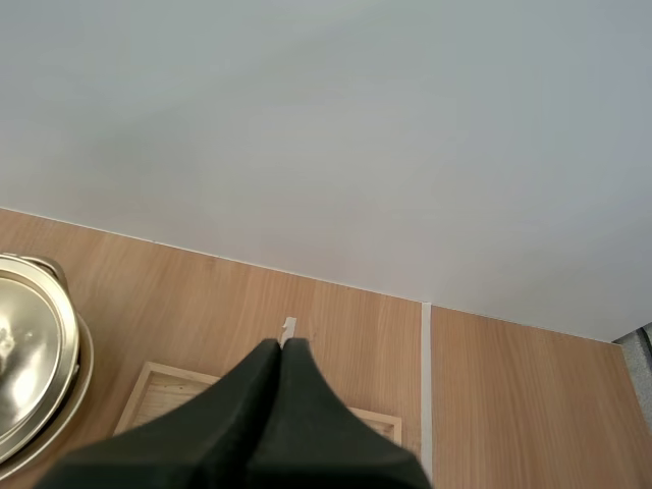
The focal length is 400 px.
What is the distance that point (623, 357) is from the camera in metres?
0.506

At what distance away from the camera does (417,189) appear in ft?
1.153

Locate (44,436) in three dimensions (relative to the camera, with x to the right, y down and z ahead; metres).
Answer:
(-0.218, 0.144, 0.300)

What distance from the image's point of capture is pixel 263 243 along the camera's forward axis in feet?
1.501

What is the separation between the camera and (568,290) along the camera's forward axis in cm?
43.9

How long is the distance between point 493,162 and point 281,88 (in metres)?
0.175

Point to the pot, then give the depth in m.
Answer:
(26, 352), 0.326 m

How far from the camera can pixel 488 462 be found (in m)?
0.407

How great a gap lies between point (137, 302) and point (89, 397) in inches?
4.22

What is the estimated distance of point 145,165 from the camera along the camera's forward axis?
1.247ft

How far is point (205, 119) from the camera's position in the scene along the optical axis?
12.75 inches

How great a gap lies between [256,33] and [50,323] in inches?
11.79

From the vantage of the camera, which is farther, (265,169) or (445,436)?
(445,436)

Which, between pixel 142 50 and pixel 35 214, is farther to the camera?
pixel 35 214

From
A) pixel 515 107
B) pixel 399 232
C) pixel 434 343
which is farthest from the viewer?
pixel 434 343

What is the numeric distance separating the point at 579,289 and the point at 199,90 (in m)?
0.434

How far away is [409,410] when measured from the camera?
42.5cm

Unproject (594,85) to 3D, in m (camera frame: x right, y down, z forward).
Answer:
(0.173, -0.106, 0.254)
